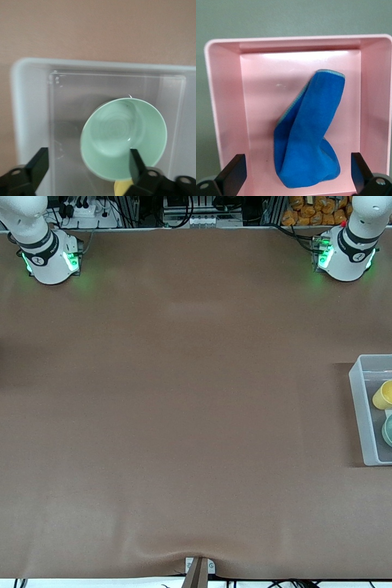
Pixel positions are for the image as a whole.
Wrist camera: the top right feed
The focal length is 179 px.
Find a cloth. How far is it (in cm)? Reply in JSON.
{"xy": [307, 131], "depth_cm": 29.3}
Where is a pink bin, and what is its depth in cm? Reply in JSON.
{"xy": [300, 41], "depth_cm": 23.6}
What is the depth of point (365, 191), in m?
0.094
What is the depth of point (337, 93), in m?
0.290
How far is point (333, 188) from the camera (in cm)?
37.6
